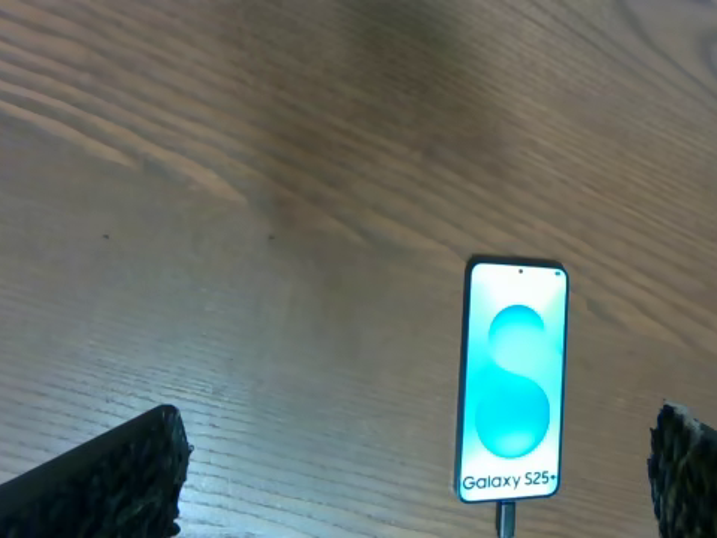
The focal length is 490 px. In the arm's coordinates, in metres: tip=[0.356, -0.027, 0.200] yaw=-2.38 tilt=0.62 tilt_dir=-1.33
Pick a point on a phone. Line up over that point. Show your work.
Phone: pixel (516, 286)
Going straight down, the gripper lands at: (310, 350)
Gap right in the picture ≈ 0.132 m
Gap up in the picture ≈ 0.040 m
Picture right, in the arm's axes = (cos(yaw), sin(yaw)) = (cos(-2.38), sin(-2.38)) = (-0.724, -0.690)
Picture up, in the arm's axes = (-sin(yaw), cos(yaw)) = (0.690, -0.724)
Move = gap right × picture right + gap up × picture up = 0.132 × (-0.724, -0.690) + 0.040 × (0.690, -0.724) = (-0.068, -0.120) m
Target = tip + move = (0.356, -0.027) + (-0.068, -0.120) = (0.288, -0.147) m
Length of the move = √((-0.068)² + (-0.120)²) = 0.138 m
Lined up already (within 0.02 m)? 0.138 ≥ 0.02, so no
